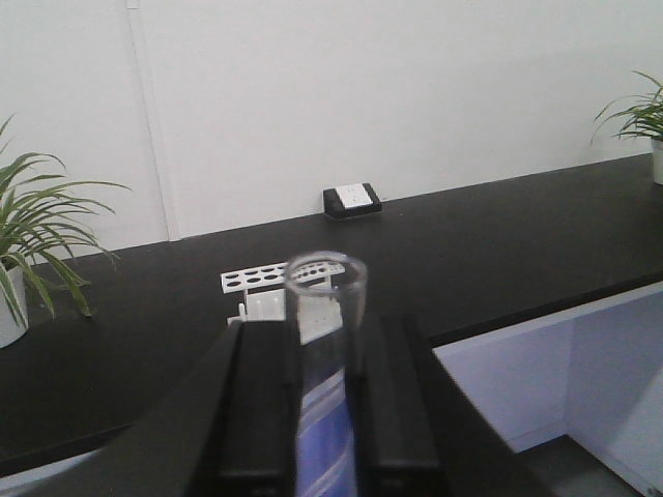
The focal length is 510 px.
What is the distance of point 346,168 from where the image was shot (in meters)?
1.47

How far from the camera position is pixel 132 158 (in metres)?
1.25

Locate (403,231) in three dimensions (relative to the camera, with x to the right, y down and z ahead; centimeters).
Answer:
(20.9, 1.5, 127.1)

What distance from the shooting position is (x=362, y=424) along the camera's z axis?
83mm

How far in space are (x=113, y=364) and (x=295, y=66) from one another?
0.87 m

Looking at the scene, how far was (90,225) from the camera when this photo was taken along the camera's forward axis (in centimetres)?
124.8

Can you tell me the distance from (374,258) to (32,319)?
678mm

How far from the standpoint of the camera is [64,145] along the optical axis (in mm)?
1188

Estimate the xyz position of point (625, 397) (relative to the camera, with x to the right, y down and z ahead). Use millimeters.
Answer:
(811, 456, 1366)

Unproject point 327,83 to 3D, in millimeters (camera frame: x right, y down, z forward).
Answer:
(23, -384, 1381)

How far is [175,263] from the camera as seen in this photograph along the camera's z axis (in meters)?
1.17

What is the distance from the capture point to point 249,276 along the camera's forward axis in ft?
2.75

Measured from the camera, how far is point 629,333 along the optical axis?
1.32 metres

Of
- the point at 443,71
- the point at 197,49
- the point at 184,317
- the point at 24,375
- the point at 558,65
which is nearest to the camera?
the point at 24,375

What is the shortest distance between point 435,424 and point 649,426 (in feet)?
5.13

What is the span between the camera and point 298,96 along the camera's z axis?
1.36 m

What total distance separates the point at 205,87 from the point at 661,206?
118.8 centimetres

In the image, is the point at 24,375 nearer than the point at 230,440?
No

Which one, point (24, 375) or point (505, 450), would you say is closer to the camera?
point (505, 450)

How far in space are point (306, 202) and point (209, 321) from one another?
62.4 centimetres

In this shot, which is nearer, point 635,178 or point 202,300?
point 202,300

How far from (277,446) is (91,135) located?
1.27m

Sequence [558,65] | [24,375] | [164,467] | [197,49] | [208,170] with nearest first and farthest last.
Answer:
[164,467]
[24,375]
[197,49]
[208,170]
[558,65]
